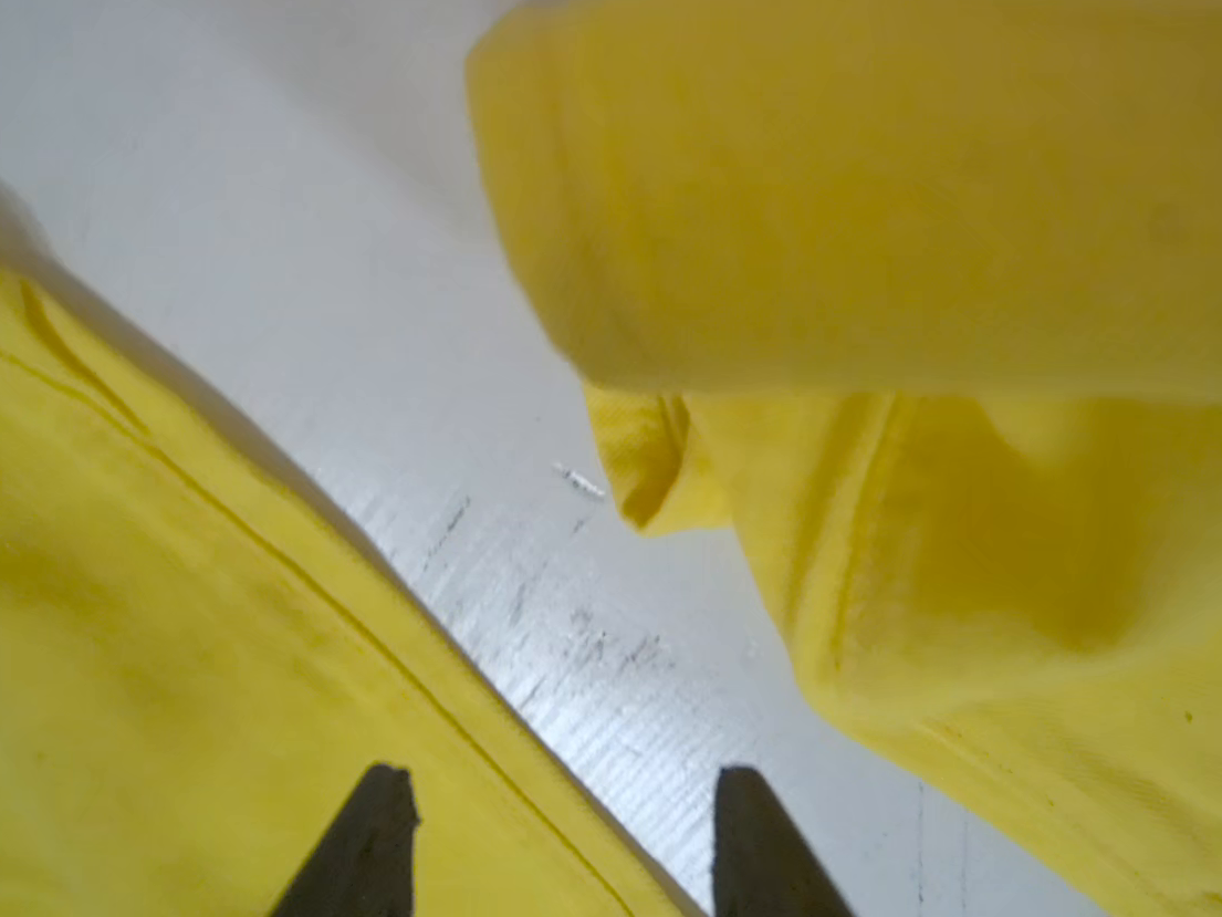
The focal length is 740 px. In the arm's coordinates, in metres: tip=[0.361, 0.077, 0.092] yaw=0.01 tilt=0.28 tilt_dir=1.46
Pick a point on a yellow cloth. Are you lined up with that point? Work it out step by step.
Yellow cloth: at (19, 680)
Spot straight below the gripper: (545, 551)
Gap right in the image ≈ -0.121 m
Gap up in the image ≈ -0.027 m
Image right, in the arm's axes = (cos(yaw), sin(yaw)) = (cos(0.01), sin(0.01)) = (1.000, 0.010)
Image up, in the arm's axes = (-sin(yaw), cos(yaw)) = (-0.010, 1.000)
Move = gap right * image right + gap up * image up = -0.121 * (1.000, 0.010) + (-0.027) * (-0.010, 1.000) = (-0.121, -0.028) m
Target = tip + move = (0.361, 0.077) + (-0.121, -0.028) = (0.240, 0.049) m
Length of the move = sqrt((-0.121)^2 + (-0.028)^2) = 0.124 m
Lined up (within 0.02 m)? 0.124 >= 0.02, so no
